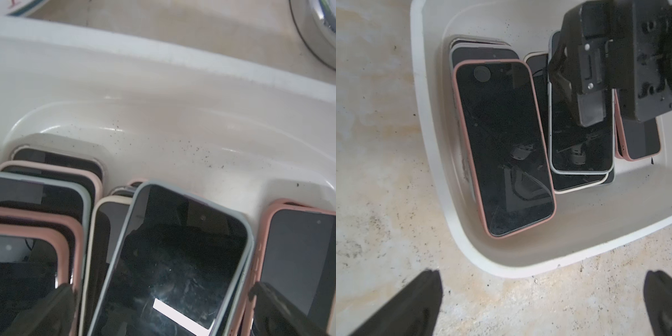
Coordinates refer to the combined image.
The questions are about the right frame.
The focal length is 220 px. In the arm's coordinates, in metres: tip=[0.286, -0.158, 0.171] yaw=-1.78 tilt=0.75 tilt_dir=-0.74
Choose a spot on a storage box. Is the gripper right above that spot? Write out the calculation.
Storage box: pixel (430, 120)
Where the gripper would land: (481, 232)
Offset right in the image ≈ -0.046 m
Offset up in the image ≈ 0.079 m
Image right, in the arm's axes = (cos(yaw), sin(yaw)) = (cos(-1.78), sin(-1.78)) = (-0.208, -0.978)
Image up, in the arm's axes = (-sin(yaw), cos(yaw)) = (0.978, -0.208)
Move = offset right × image right + offset up × image up = -0.046 × (-0.208, -0.978) + 0.079 × (0.978, -0.208) = (0.087, 0.029) m
New position = tip + move = (0.286, -0.158) + (0.087, 0.029) = (0.373, -0.129) m
Distance to move = √(0.087² + 0.029²) = 0.092 m
Lined up (within 0.02 m)? 0.092 ≥ 0.02, so no
